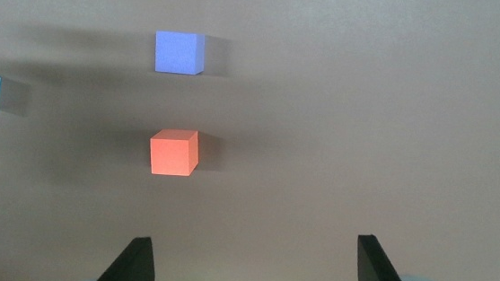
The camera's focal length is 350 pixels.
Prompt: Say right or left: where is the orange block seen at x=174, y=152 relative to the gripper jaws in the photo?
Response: left

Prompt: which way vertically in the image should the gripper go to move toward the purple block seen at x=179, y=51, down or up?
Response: up

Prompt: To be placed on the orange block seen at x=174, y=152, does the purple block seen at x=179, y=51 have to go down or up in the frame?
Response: down

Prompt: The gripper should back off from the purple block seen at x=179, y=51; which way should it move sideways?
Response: right

